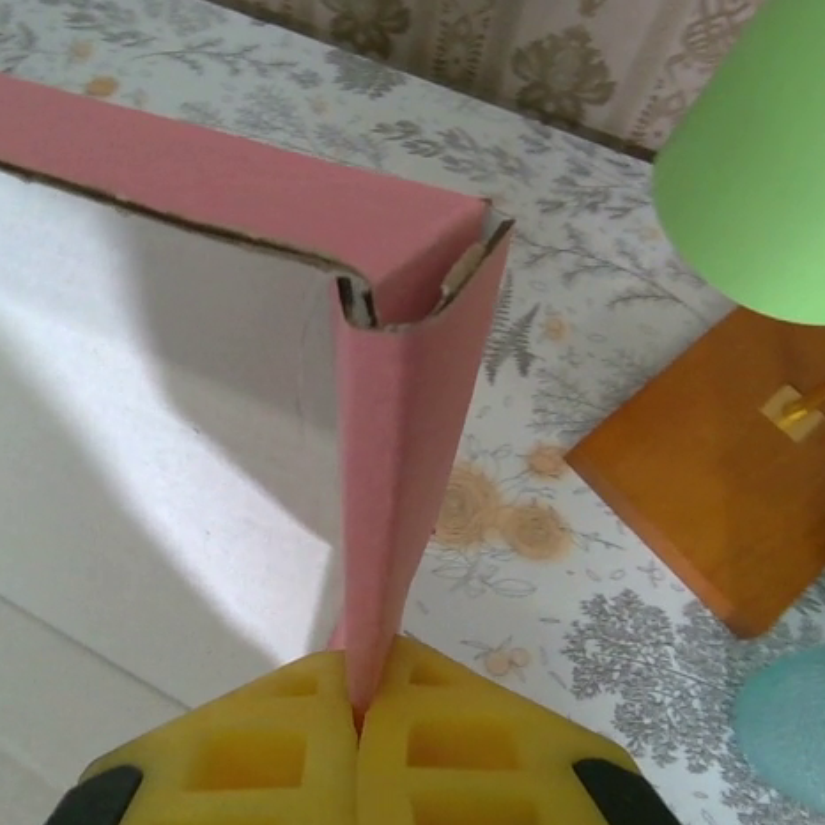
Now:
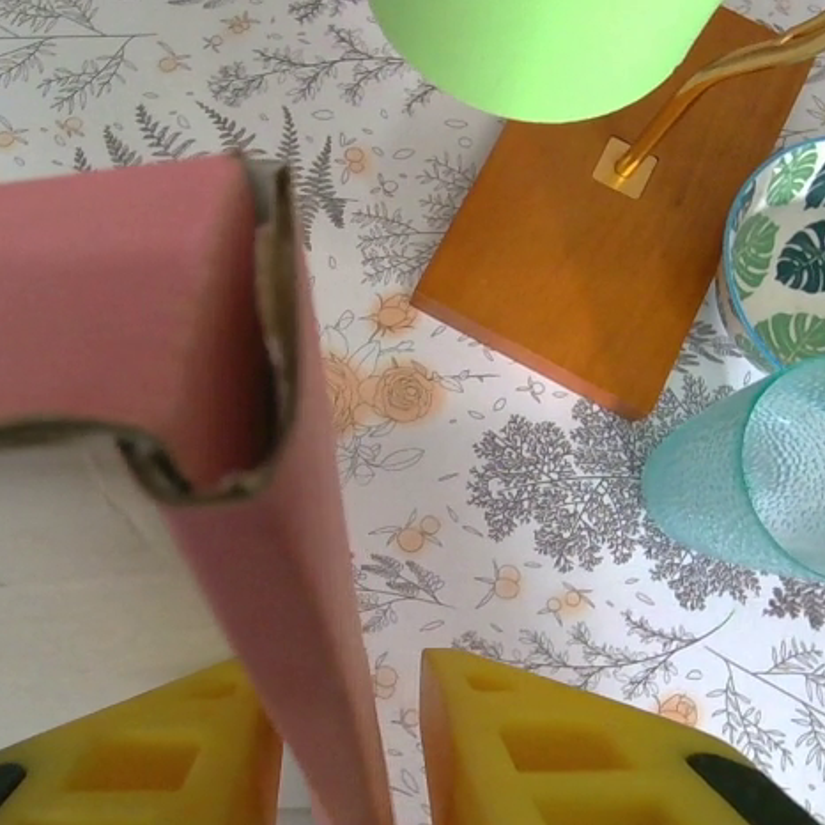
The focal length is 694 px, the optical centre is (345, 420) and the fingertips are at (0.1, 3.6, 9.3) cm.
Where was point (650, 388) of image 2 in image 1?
[767, 612]
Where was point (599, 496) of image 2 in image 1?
[689, 697]
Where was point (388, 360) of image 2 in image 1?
[529, 498]
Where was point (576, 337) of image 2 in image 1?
[709, 539]
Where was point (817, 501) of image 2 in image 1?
out of view
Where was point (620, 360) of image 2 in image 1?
[745, 575]
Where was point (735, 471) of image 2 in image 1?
out of view
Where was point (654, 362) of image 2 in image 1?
[776, 590]
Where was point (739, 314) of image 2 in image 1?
out of view
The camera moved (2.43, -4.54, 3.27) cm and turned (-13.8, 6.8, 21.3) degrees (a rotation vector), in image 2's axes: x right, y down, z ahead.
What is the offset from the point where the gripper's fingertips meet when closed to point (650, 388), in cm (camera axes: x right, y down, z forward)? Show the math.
In image 1: (767, 612)
Lens distortion: small
With the camera's turn undone = (767, 612) rotated by (13.8, -6.8, -21.3) degrees = (667, 299)
Parallax in y = 299 - 388 = -89 px
Pixels from centre = 299 - 420 = -121 px
Depth = (focal length * move down - pixels from centre * move ahead) / parallax = (694 * (-4.54) - (-121) * 3.27) / (-89) = (-3150.76 - (-395.67)) / (-89) = -2755.09 / (-89) = 31.0 cm
Right of the camera = (x - centre x) * depth / focal length = (650 - 345) * 31.0 / 694 = 13.6 cm
Down from the camera = (y - centre y) * depth / focal length = (388 - 420) * 31.0 / 694 = -1.4 cm
Offset = (right, down, depth) - fingertips = (13.6, -1.4, 31.0) - (0.1, 3.6, 9.3) = (13.5, -5.0, 21.7) cm
Between the fingers? no
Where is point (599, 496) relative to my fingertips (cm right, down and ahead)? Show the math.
In image 1: (689, 697)
Lens distortion: small
With the camera's turn undone = (689, 697) rotated by (13.8, -6.8, -21.3) degrees = (621, 398)
Parallax in y = 398 - 496 = -98 px
Pixels from centre = 398 - 420 = -22 px
Depth = (focal length * move down - pixels from centre * move ahead) / parallax = (694 * (-4.54) - (-22) * 3.27) / (-98) = (-3150.76 - (-71.94)) / (-98) = -3078.82 / (-98) = 31.4 cm
Right of the camera = (x - centre x) * depth / focal length = (599 - 345) * 31.4 / 694 = 11.5 cm
Down from the camera = (y - centre y) * depth / focal length = (496 - 420) * 31.4 / 694 = 3.4 cm
Offset = (right, down, depth) - fingertips = (11.5, 3.4, 31.4) - (0.1, 3.6, 9.3) = (11.4, -0.2, 22.1) cm
Between the fingers? no
